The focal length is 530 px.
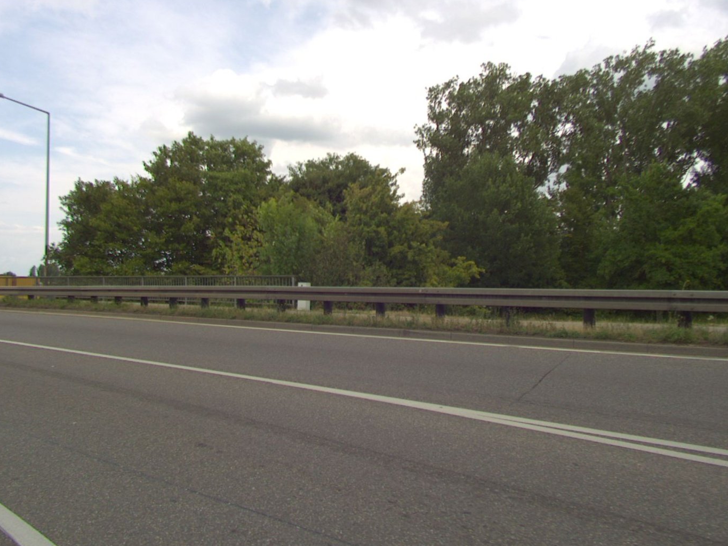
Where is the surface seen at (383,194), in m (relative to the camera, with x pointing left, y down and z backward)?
(-0.70, -2.81, -19.53)

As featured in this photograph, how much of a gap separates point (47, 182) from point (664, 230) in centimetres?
4116

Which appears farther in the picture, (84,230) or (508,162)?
(508,162)

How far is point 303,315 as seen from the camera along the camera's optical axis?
1105 cm

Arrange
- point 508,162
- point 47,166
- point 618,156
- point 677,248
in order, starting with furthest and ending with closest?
point 618,156, point 508,162, point 677,248, point 47,166

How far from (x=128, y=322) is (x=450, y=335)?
6738 millimetres

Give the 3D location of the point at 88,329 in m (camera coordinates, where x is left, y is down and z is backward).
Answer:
(5.46, 1.09, -10.32)

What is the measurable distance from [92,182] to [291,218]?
53.7 ft

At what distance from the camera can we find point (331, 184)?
3122 centimetres

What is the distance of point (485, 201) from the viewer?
1590 inches

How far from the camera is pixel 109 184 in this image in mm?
27244

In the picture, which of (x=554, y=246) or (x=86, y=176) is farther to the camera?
(x=554, y=246)

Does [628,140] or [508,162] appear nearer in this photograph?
[508,162]

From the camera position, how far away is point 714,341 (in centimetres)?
765

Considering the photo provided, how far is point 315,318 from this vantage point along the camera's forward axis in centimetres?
1080

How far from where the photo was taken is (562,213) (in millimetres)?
46617

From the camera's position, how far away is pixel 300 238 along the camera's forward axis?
16.7m

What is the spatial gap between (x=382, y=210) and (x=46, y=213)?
15.6 m

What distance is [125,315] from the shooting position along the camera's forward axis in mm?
12677

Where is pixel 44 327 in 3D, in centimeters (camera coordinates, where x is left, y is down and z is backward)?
(646, 108, -1047)

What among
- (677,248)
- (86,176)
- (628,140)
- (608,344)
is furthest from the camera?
(628,140)

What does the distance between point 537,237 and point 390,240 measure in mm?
22204

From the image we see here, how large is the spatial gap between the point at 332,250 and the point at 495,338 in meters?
8.68
